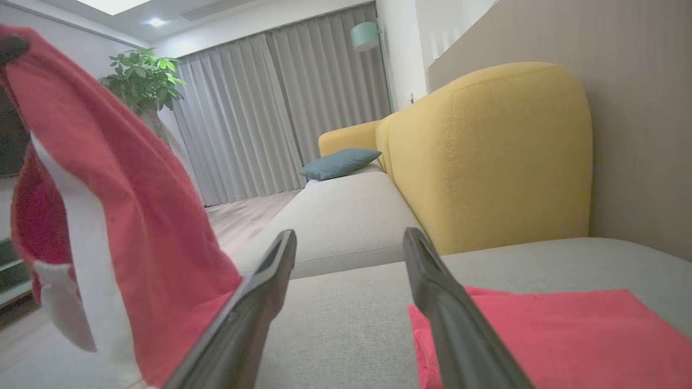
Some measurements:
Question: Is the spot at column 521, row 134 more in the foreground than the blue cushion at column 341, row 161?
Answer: Yes

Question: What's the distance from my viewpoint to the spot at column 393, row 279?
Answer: Looks like 419 mm.

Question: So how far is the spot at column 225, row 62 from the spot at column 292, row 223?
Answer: About 3705 mm.

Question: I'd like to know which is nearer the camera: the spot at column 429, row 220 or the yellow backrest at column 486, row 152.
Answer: The yellow backrest at column 486, row 152, I think.

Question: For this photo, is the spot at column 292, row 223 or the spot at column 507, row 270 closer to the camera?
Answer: The spot at column 507, row 270 is closer.

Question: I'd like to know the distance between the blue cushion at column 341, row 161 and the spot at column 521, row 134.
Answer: The distance is about 1373 mm.

